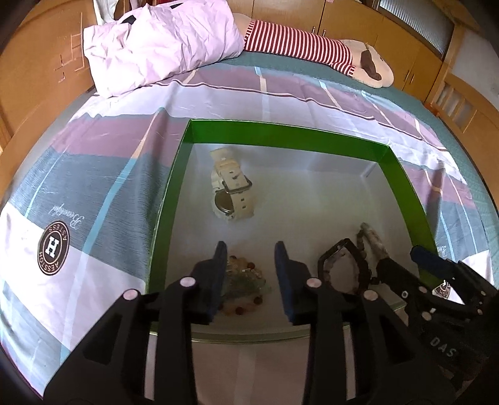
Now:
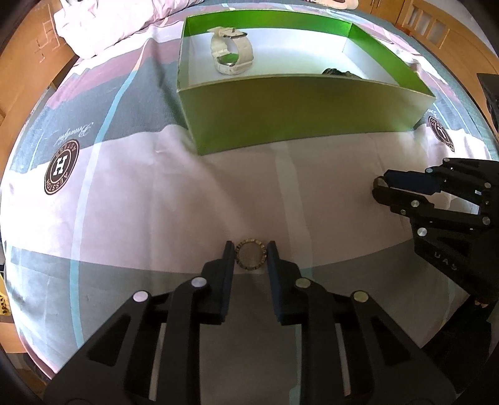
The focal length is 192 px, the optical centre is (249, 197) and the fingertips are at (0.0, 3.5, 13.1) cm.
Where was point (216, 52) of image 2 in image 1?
[217, 182]
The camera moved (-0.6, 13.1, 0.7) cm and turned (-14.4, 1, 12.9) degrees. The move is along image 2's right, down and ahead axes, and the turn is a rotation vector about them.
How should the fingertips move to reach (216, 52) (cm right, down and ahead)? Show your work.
Same point in image 1: (217, 182)
Lens distortion: too large to triangulate
Depth by eye ≈ 19.6 cm
Right of the camera ≈ -4.3 cm
Down from the camera ≈ -19.2 cm
Offset = (right, down, depth) - fingertips = (-4.3, -19.2, 19.6) - (0.0, 3.5, 13.1) = (-4.3, -22.7, 6.5) cm
Between the fingers? no
